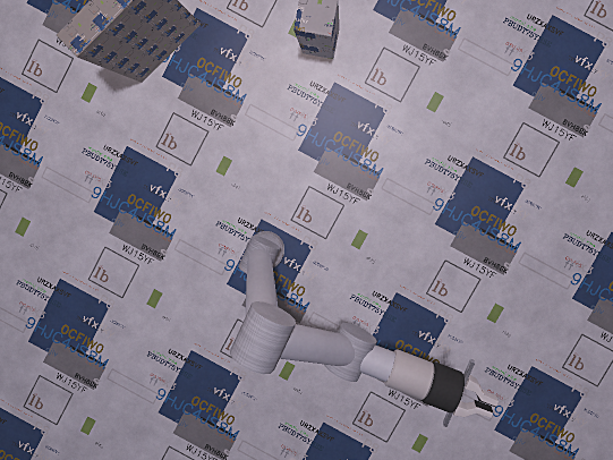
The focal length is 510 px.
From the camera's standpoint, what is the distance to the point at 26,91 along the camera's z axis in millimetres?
1189

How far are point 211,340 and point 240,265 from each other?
25.2 cm

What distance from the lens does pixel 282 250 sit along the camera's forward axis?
3.805 ft

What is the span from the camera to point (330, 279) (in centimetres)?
119.3

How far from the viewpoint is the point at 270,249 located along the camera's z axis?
106.5cm

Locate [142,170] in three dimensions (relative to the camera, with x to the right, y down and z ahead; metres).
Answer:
(-0.379, -0.138, 1.193)

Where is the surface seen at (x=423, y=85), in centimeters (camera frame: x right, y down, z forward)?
(26.1, -32.2, 111.9)

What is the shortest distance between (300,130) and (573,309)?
0.741m

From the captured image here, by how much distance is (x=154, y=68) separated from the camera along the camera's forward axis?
3.781ft

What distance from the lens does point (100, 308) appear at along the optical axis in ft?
4.079

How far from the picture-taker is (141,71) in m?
1.116

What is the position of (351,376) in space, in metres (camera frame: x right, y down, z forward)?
(0.073, 0.235, 0.840)

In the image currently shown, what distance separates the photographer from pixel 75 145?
1.197 metres

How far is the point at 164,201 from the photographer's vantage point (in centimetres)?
119.8
